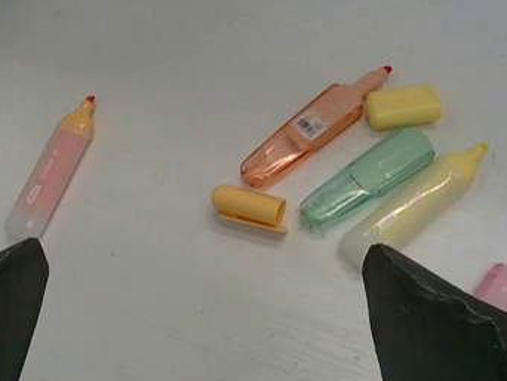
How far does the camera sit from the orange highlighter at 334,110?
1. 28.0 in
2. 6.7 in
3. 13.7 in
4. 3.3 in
3. 13.7 in
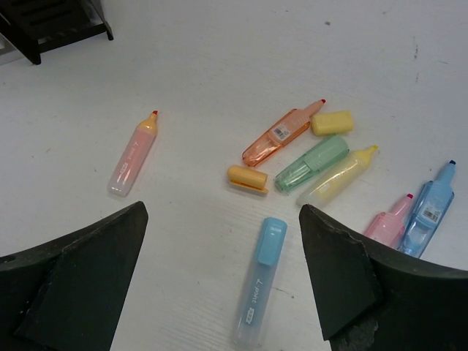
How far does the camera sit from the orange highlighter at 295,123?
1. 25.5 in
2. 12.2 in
2. 12.2 in
